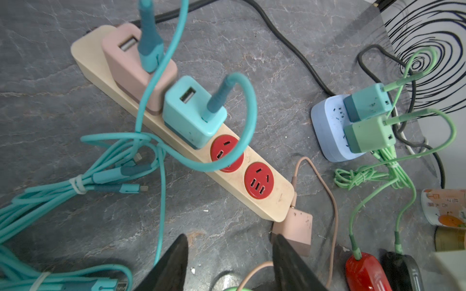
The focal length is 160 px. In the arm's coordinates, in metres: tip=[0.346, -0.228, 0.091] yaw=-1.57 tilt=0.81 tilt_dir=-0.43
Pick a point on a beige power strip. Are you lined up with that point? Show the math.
Beige power strip: pixel (270, 207)
Spot straight below the gripper: (198, 218)
Gap right in the picture ≈ 0.072 m
Gap up in the picture ≈ 0.010 m
Picture right, in the arm's axes = (cos(yaw), sin(yaw)) = (cos(-1.57), sin(-1.57)) = (0.001, -1.000)
Picture up, in the arm's axes = (-sin(yaw), cos(yaw)) = (1.000, 0.001)
Move = gap right · picture right + gap up · picture up = 0.072 · (0.001, -1.000) + 0.010 · (1.000, 0.001) = (0.010, -0.072) m
New position = tip + move = (0.346, -0.228) + (0.010, -0.072) = (0.356, -0.300) m
Distance to move = √(0.010² + (-0.072)²) = 0.073 m
Lined up (within 0.02 m)? 0.073 ≥ 0.02, so no
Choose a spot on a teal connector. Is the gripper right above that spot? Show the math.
Teal connector: pixel (112, 175)
Spot straight below the gripper: (198, 218)
Gap right in the picture ≈ -0.075 m
Gap up in the picture ≈ 0.038 m
Picture right, in the arm's axes = (cos(yaw), sin(yaw)) = (cos(-1.57), sin(-1.57)) = (0.001, -1.000)
Picture up, in the arm's axes = (-sin(yaw), cos(yaw)) = (1.000, 0.001)
Move = gap right · picture right + gap up · picture up = -0.075 · (0.001, -1.000) + 0.038 · (1.000, 0.001) = (0.038, 0.075) m
New position = tip + move = (0.346, -0.228) + (0.038, 0.075) = (0.384, -0.153) m
Distance to move = √(0.038² + 0.075²) = 0.084 m
Lined up (within 0.02 m)? 0.084 ≥ 0.02, so no
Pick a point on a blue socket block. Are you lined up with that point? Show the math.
Blue socket block: pixel (187, 97)
Spot straight below the gripper: (198, 218)
Gap right in the picture ≈ -0.029 m
Gap up in the picture ≈ 0.083 m
Picture right, in the arm's axes = (cos(yaw), sin(yaw)) = (cos(-1.57), sin(-1.57)) = (0.001, -1.000)
Picture up, in the arm's axes = (-sin(yaw), cos(yaw)) = (1.000, 0.001)
Move = gap right · picture right + gap up · picture up = -0.029 · (0.001, -1.000) + 0.083 · (1.000, 0.001) = (0.083, 0.029) m
New position = tip + move = (0.346, -0.228) + (0.083, 0.029) = (0.429, -0.199) m
Distance to move = √(0.083² + 0.029²) = 0.088 m
Lined up (within 0.02 m)? 0.088 ≥ 0.02, so no
